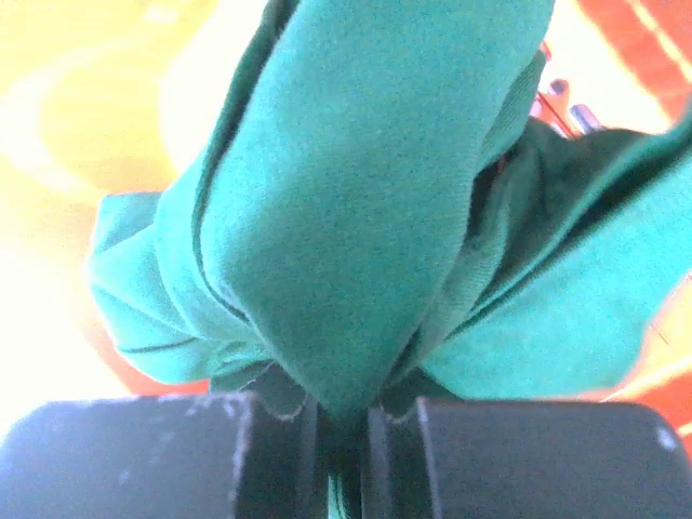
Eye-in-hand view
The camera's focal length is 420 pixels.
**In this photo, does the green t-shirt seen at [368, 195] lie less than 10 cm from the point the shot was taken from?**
Yes

